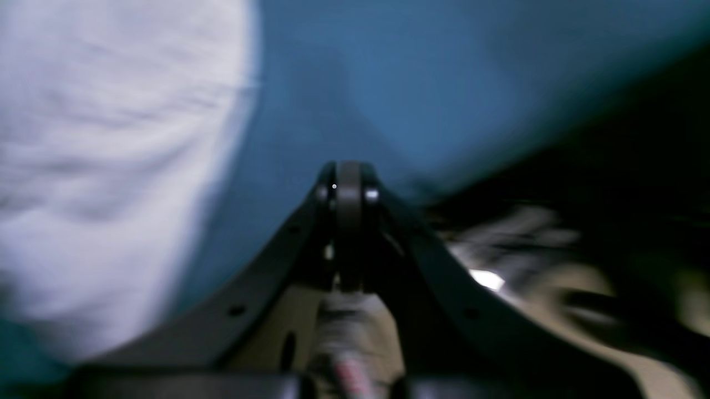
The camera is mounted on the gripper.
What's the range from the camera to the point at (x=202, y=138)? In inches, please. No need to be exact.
about 8 in
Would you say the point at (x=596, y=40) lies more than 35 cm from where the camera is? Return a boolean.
false
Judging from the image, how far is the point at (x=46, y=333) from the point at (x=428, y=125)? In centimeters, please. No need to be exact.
about 30 cm
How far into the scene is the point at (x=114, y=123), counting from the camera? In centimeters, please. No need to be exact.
about 23 cm
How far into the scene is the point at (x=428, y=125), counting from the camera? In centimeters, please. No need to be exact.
about 18 cm
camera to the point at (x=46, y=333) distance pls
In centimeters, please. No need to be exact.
about 22 cm
